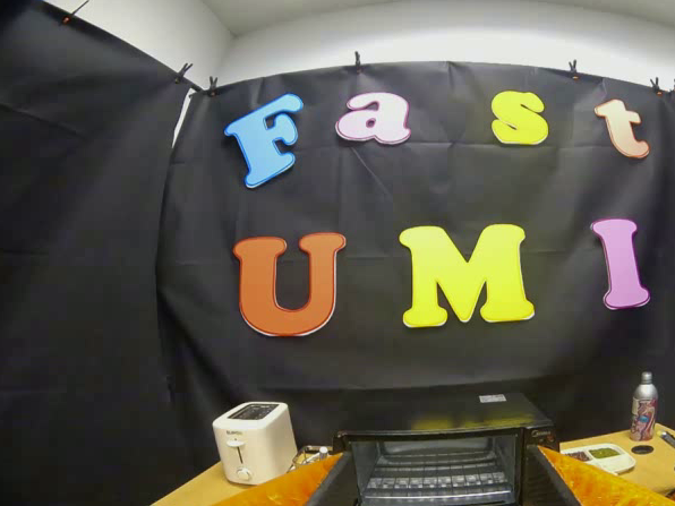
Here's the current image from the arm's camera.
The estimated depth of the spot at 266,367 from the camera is 0.88m.
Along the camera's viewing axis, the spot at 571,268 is 0.78m out.
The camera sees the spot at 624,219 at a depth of 0.77m.
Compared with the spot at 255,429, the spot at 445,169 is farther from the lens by 0.38m.
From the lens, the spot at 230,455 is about 0.57m away.
